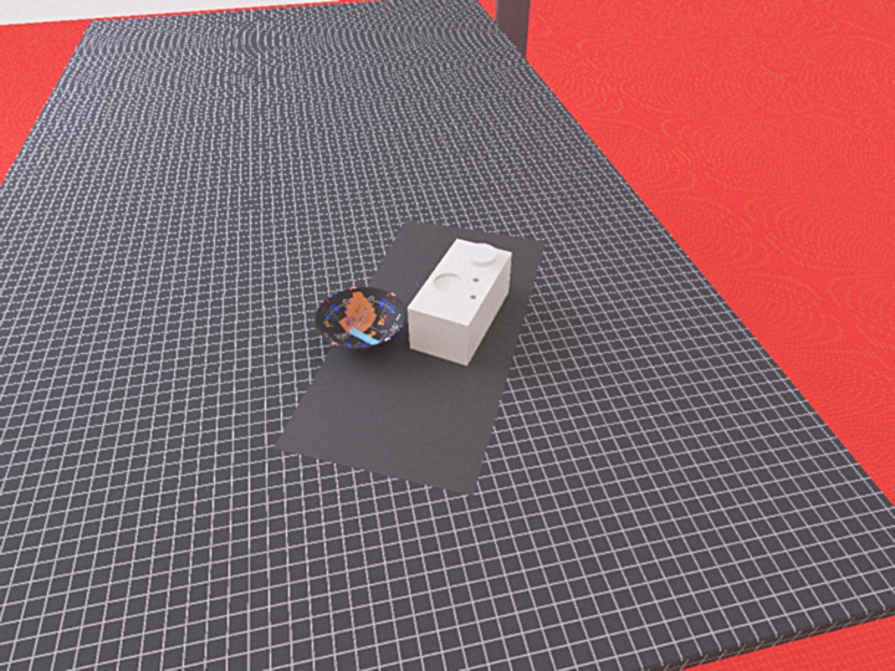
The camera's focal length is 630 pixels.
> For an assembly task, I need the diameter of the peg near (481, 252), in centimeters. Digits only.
3.6
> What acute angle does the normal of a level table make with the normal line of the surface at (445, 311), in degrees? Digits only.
1
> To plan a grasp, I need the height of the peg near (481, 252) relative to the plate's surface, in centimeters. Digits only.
0.8
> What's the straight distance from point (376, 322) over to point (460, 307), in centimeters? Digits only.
12.5
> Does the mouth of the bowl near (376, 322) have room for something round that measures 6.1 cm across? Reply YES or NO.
YES
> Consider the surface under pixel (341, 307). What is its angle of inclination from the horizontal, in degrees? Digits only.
48
